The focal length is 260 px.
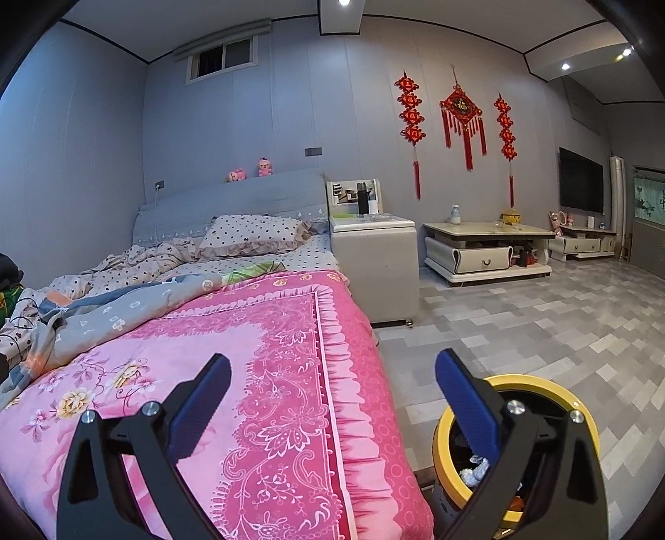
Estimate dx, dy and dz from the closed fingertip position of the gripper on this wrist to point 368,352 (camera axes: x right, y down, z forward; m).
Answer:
(0.061, 0.083, 0.300)

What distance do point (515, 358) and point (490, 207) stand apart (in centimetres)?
204.1

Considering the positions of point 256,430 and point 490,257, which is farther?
point 490,257

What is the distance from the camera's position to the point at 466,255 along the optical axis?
1.835 meters

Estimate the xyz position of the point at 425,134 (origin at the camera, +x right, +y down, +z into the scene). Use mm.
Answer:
(939, -1505, 2141)

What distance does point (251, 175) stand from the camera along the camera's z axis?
223.7 centimetres

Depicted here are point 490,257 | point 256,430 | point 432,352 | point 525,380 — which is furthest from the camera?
point 490,257

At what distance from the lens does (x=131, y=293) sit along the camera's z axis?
2.621 ft

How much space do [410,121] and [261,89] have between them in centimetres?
154.1

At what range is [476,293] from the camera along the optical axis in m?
1.793

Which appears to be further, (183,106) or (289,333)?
(183,106)

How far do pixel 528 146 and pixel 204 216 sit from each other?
12.308 feet

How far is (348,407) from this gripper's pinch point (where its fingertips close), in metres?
0.199

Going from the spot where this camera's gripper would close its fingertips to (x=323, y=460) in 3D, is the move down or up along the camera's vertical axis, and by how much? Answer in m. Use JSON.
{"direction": "down", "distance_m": 0.138}

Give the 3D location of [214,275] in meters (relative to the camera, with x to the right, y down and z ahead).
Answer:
(-0.438, -0.029, 0.883)

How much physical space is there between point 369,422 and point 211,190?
7.954 feet

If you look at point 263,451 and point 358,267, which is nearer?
point 263,451

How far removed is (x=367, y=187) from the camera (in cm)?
207.4

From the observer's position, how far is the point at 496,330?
4.123 feet

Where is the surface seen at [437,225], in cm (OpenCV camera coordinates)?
(98.3, -53.7, 220.1)

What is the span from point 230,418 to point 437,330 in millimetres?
1320

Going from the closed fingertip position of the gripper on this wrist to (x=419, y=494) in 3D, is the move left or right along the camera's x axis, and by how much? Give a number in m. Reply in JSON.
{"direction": "right", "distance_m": 0.085}

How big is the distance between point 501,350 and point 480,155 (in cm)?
220.5

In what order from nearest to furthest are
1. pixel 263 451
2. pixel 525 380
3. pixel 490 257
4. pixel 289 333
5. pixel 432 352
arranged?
pixel 263 451, pixel 525 380, pixel 289 333, pixel 432 352, pixel 490 257

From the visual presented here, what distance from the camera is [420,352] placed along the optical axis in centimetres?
120.1

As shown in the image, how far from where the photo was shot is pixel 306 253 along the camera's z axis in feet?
4.586

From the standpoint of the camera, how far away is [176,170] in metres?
2.159
